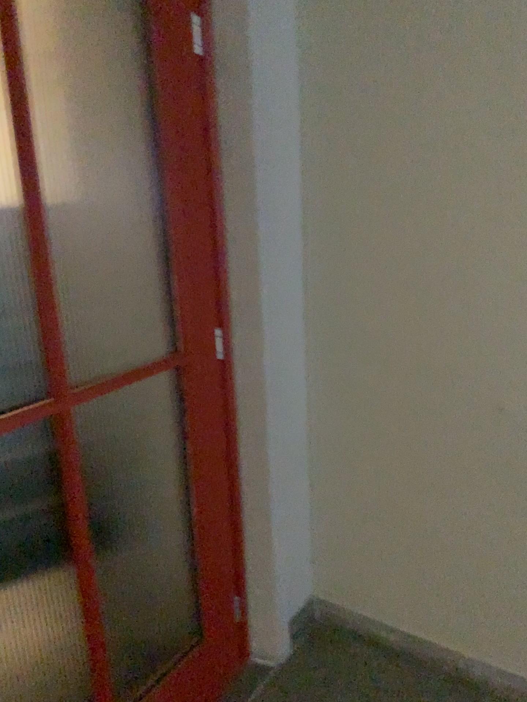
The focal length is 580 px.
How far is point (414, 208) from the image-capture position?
160cm

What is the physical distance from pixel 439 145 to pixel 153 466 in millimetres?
1274

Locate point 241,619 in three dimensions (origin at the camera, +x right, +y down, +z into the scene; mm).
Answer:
(-67, 897, 1883)

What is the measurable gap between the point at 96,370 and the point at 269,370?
1.73 feet

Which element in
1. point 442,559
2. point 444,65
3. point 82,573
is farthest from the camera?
point 442,559

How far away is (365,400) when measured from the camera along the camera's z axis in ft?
6.03

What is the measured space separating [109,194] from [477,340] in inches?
44.1

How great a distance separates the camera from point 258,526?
1.82 m

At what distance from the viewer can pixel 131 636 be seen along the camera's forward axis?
79.8 inches

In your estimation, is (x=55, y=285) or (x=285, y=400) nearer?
(x=55, y=285)

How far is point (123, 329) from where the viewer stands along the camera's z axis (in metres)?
1.78

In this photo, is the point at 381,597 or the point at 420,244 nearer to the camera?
the point at 420,244

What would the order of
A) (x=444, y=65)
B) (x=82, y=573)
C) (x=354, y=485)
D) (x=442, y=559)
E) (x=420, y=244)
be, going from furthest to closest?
(x=354, y=485) → (x=442, y=559) → (x=420, y=244) → (x=444, y=65) → (x=82, y=573)

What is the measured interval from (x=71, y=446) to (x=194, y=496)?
0.49 m

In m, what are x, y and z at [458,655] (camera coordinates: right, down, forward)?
(0.62, 0.99, 1.84)

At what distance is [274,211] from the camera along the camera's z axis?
1.70 m

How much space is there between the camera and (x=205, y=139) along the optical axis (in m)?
1.52

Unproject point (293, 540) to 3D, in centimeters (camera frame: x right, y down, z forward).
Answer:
(11, 67, 197)

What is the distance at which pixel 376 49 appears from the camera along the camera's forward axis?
61.5 inches

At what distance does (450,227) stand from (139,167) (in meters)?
0.87

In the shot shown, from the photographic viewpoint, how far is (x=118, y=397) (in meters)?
1.84

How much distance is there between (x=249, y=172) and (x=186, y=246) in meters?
0.27

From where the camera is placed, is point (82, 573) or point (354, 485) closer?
point (82, 573)
